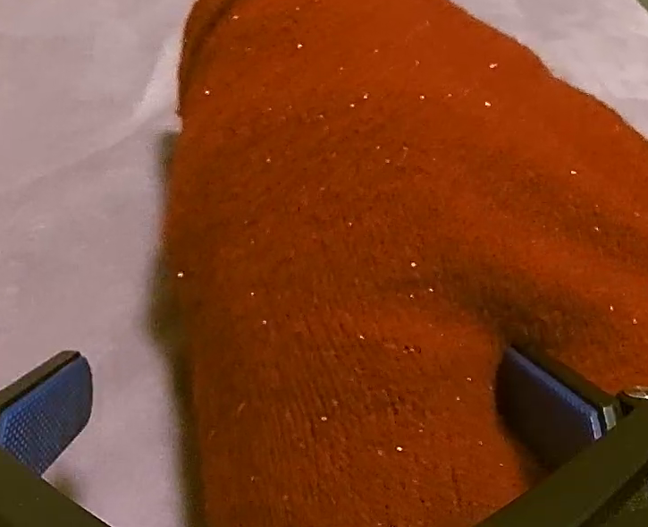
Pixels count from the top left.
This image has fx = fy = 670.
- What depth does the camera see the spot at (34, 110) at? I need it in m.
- Approximately 0.270 m
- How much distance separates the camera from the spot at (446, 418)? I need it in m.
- Approximately 0.132 m
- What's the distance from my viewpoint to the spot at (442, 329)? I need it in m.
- Approximately 0.143 m
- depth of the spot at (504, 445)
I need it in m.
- Approximately 0.130 m
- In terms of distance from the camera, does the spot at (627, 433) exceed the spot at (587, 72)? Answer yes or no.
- No
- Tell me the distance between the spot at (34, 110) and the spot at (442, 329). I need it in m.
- Approximately 0.214 m
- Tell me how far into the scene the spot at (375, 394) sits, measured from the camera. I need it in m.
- Approximately 0.134 m
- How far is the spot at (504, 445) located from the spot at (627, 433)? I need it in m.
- Approximately 0.043 m
